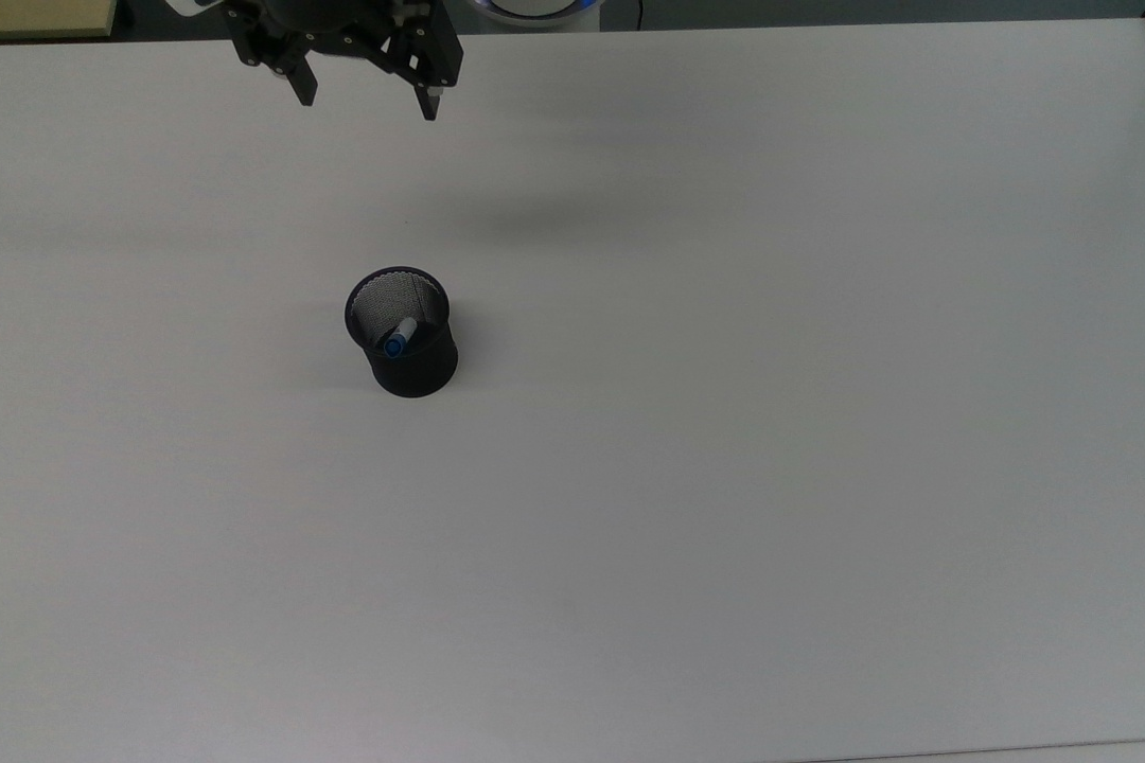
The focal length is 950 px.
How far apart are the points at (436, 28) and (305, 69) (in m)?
0.132
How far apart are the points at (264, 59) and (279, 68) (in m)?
0.014
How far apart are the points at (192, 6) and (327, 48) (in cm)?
12.9
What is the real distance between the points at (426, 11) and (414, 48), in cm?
5.1
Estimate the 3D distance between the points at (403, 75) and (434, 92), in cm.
2.8
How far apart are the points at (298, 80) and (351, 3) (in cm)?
12.9
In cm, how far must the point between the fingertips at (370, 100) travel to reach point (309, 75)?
4.6
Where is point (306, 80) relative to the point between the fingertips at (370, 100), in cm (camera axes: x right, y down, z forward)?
-4.4, -1.1, -1.1
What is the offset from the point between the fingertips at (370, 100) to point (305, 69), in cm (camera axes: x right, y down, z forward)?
-4.3, -1.7, -1.6
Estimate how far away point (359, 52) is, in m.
0.617
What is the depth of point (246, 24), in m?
0.617
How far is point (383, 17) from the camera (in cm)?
59.8
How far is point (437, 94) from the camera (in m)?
0.672
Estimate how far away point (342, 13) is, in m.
0.568
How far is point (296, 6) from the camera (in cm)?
55.5
